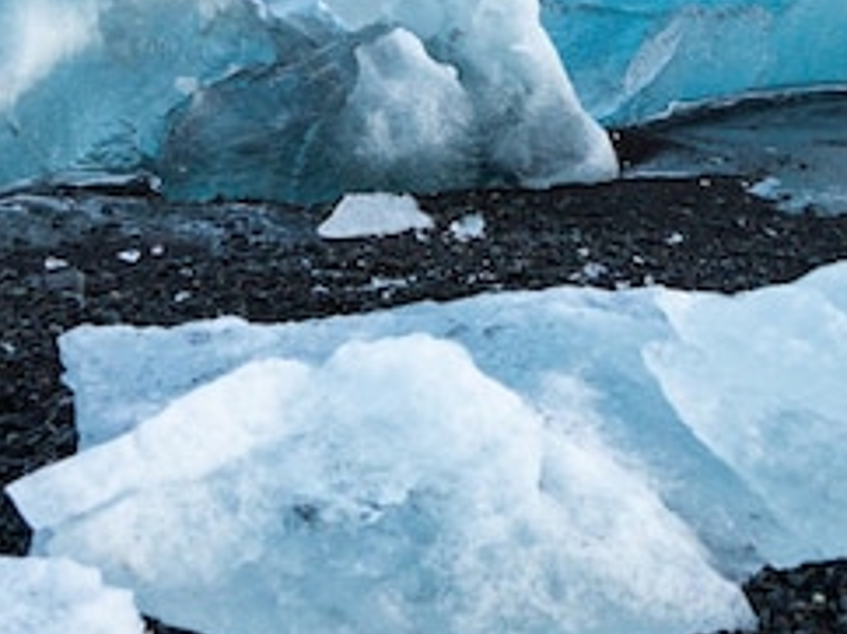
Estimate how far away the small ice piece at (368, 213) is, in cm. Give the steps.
Edge pixels: (317, 227), (433, 219)
Real span ≈ 26.0 cm
Apparent span = √((433 - 317)² + (227 - 219)²) = 116 px
Focal length ≈ 1990 px
Distance from the camera = focal length × real span / apparent span = 1990 × 26.0 / 116 = 446.0 cm
